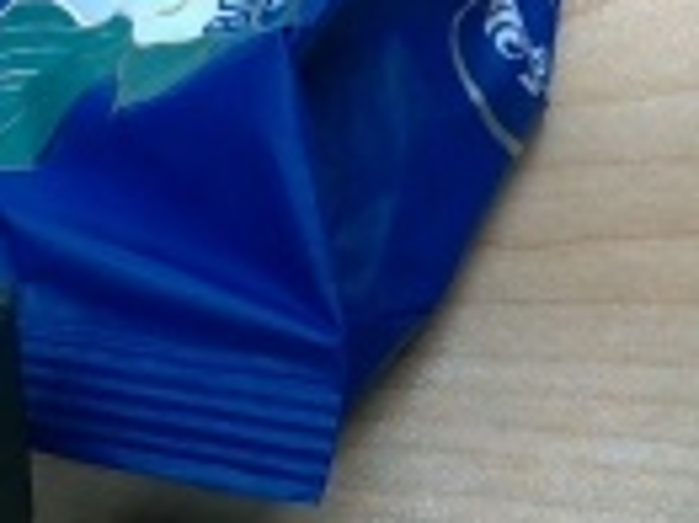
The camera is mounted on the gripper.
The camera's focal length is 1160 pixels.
> Please report the distance between the lens and point [130, 210]. No need to be exact.
0.10 m.
> Tell me the distance between the camera and point [616, 93]. No need to be exact.
0.14 m.
> depth check: point [136, 328] beyond point [653, 269]? True or false?
False.
> Could you estimate how far point [450, 29] is from the camera? No need to be exact.
0.11 m.
